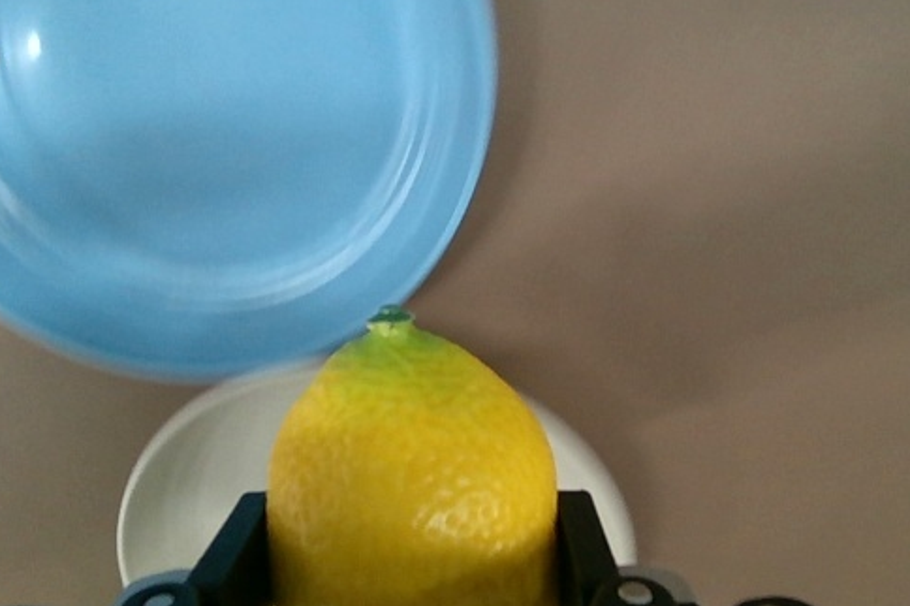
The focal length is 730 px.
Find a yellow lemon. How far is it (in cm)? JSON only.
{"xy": [416, 514], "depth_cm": 12.0}
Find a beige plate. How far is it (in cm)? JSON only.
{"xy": [179, 486], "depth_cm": 27.6}
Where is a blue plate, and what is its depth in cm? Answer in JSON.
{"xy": [162, 81], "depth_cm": 22.5}
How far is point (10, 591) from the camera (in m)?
0.317
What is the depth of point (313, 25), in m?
0.216
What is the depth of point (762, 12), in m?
0.220
